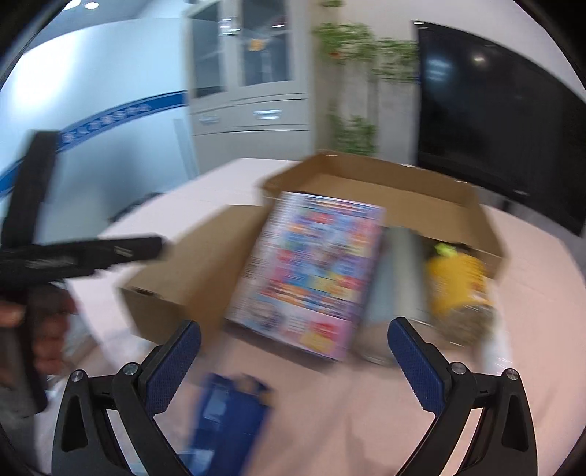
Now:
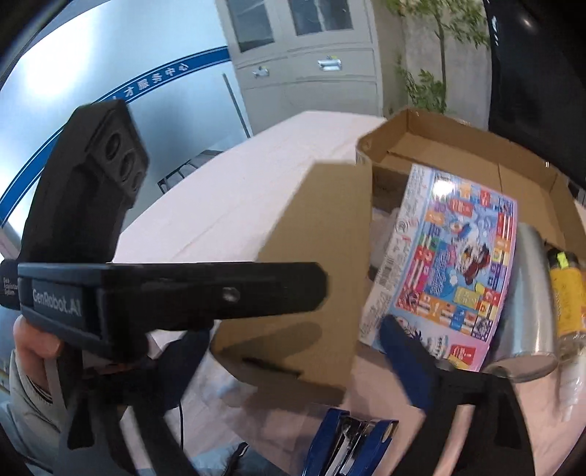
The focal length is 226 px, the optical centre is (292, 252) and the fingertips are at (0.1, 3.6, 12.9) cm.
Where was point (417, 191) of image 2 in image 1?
[283, 210]
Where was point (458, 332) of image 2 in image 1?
[313, 311]
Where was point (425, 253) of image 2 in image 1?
[284, 253]
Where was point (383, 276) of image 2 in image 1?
[248, 272]
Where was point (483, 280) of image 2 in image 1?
[338, 270]
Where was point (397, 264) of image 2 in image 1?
[261, 262]
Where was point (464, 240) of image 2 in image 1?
[319, 241]
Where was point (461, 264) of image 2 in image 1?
[316, 259]
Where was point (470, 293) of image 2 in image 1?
[325, 281]
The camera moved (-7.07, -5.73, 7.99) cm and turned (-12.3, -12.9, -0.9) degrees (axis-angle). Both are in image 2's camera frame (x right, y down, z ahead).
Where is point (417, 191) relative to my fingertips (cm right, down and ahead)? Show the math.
In image 1: (283, 210)
Lens distortion: too large to triangulate
Depth by eye ≈ 20.6 cm
Right of the camera ≈ 13.2 cm
Down from the camera ≈ -6.4 cm
Offset = (right, down, depth) − fingertips = (13.2, -6.4, 20.6) − (0.1, 3.6, 12.9) = (13.1, -10.0, 7.7) cm
Between the fingers? no
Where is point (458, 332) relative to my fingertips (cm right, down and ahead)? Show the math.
In image 1: (313, 311)
Lens distortion: too large to triangulate
Depth by eye ≈ 14.9 cm
Right of the camera ≈ 14.6 cm
Down from the camera ≈ 7.0 cm
Offset = (right, down, depth) − fingertips = (14.6, 7.0, 14.9) − (0.1, 3.6, 12.9) = (14.5, 3.4, 2.0) cm
Between the fingers? no
